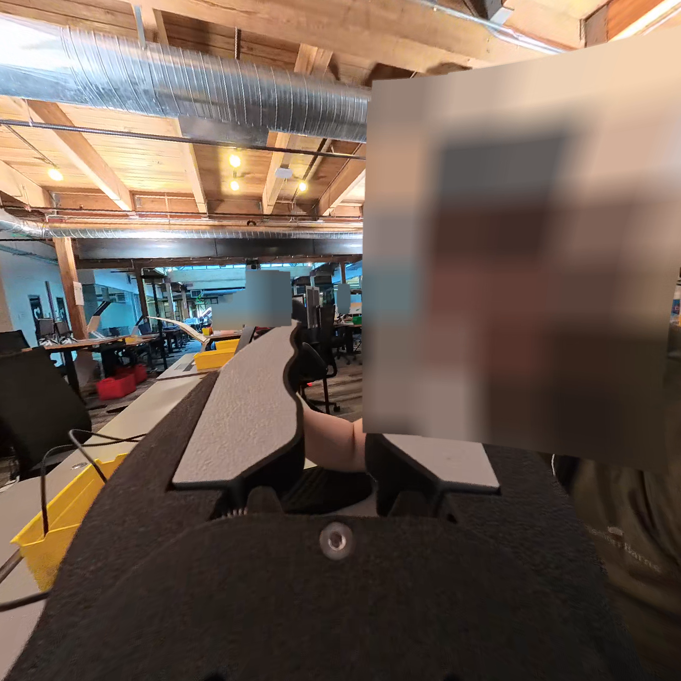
Q: Which is farther from the spot the photo was taken from, pixel (196, 134) or pixel (268, 32)?
A: pixel (196, 134)
Q: Where along the depth axis is pixel (44, 342), counting from the camera? Answer in meters.
A: 3.73 m
Q: How much deeper does pixel (95, 15) sit in the image than pixel (365, 494)? Answer in meters.
A: 1.69 m
Q: What distance is pixel (417, 46) from the camera at? Answer in meters.
A: 2.13 m
Q: How far away from the viewer does pixel (75, 76) sit? Answer in meters.
A: 1.78 m
